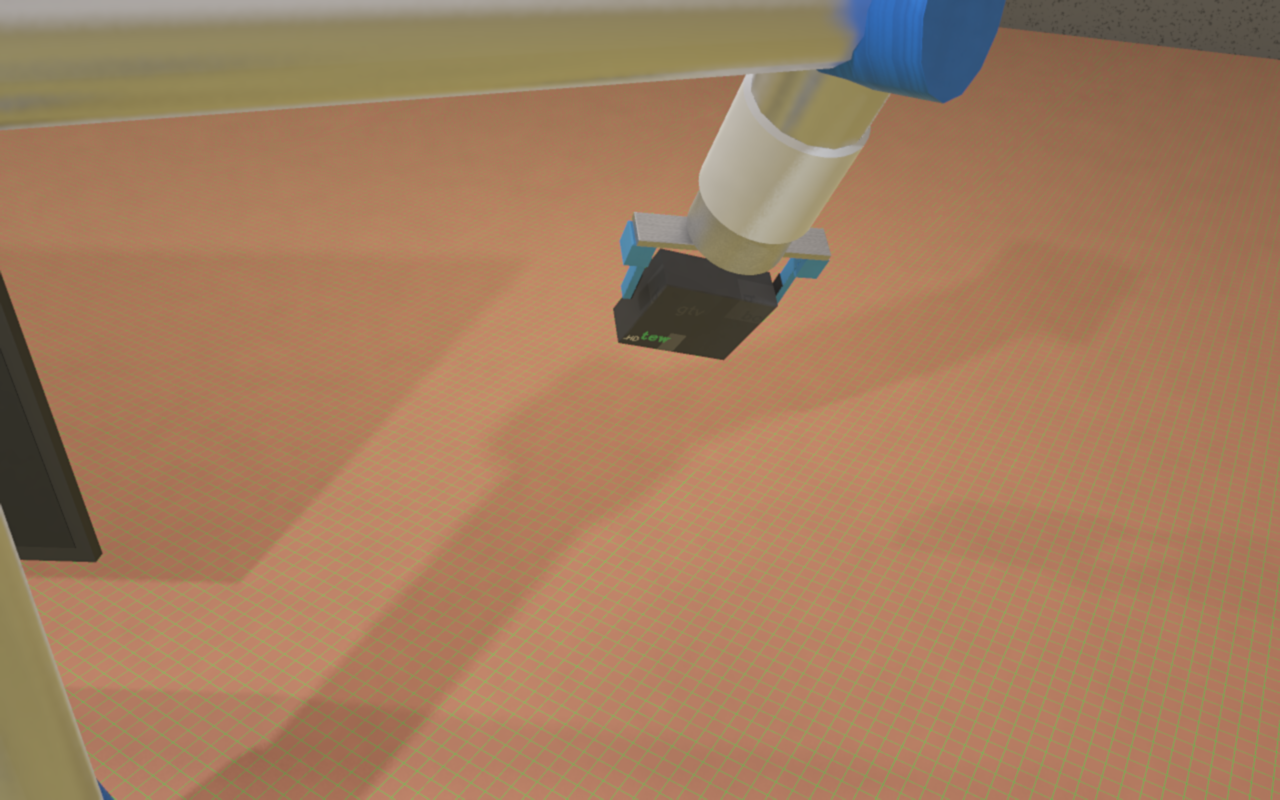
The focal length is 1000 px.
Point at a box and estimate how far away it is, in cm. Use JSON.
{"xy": [693, 307], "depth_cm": 64.8}
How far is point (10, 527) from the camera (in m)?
0.582
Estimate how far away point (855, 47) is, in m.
0.440
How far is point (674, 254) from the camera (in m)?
0.640
